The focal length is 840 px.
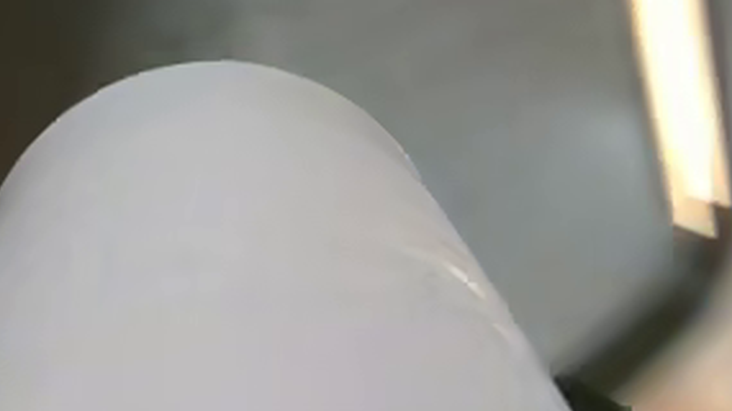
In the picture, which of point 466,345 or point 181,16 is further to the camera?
point 181,16

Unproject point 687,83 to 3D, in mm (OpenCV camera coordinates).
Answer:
(98, -39, 275)

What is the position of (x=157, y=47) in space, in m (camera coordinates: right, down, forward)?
(-0.043, -0.032, 0.166)

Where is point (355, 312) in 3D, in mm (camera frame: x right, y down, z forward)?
(-1, 9, 74)

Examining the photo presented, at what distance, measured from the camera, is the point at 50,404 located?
0.216 ft

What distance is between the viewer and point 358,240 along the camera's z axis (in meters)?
0.084

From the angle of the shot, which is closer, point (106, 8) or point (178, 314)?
point (178, 314)

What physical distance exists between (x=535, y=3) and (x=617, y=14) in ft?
0.115

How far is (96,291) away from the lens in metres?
0.074

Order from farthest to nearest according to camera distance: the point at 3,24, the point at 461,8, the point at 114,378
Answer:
the point at 461,8, the point at 3,24, the point at 114,378

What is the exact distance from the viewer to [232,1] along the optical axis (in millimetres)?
174

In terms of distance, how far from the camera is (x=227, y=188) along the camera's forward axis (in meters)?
0.083

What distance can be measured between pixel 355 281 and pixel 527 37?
0.169 metres

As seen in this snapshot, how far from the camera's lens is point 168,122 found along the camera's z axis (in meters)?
0.090

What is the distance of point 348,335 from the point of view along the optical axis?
0.072m

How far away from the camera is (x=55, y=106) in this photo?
0.156m

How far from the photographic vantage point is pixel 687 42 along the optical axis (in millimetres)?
270

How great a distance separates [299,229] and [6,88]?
0.310ft

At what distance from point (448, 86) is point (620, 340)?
4.59 inches

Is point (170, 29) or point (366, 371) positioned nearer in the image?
point (366, 371)

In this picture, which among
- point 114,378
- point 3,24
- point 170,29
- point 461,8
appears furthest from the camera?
point 461,8

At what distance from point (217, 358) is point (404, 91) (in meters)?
0.150

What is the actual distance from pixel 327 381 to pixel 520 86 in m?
0.180
